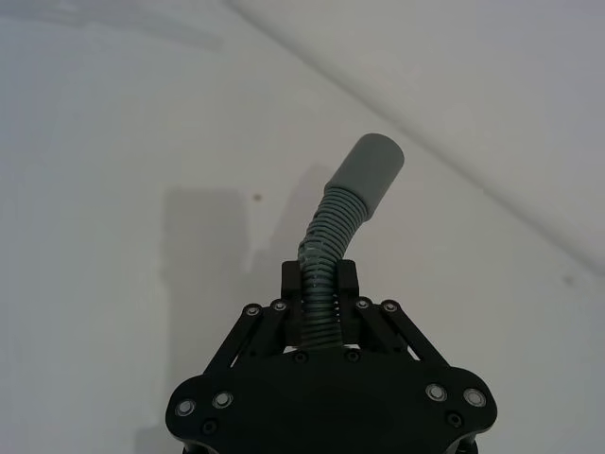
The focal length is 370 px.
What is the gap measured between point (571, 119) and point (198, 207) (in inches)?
11.34

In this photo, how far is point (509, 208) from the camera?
0.911 ft

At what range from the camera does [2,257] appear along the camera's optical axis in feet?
0.607

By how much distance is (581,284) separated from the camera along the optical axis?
26.2cm

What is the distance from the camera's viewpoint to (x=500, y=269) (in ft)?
0.827

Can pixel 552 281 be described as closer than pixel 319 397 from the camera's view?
No

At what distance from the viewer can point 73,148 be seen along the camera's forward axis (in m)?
0.218

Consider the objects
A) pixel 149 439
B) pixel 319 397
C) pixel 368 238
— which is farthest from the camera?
pixel 368 238

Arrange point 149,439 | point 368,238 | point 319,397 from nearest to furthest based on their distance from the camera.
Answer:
point 319,397, point 149,439, point 368,238

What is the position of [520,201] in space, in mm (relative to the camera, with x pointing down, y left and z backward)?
(-19, -166, -284)

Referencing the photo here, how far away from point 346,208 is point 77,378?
0.483 feet

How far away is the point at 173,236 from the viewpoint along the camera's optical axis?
0.210 metres

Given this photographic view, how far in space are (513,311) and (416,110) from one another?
0.172 m

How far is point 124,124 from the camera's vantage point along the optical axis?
23.3 cm

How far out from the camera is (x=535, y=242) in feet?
0.883

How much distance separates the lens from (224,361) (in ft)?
0.414

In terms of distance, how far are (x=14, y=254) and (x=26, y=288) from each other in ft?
0.065

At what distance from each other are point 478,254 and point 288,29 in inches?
9.37

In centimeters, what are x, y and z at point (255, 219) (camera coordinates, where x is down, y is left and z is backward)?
(-0.4, 2.9, -22.6)

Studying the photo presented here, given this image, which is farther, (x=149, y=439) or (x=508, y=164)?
(x=508, y=164)

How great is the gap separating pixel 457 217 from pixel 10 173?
0.278 m

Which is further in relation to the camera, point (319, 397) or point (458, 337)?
point (458, 337)

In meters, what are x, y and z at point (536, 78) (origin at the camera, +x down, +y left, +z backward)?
(-0.114, -0.179, -0.284)
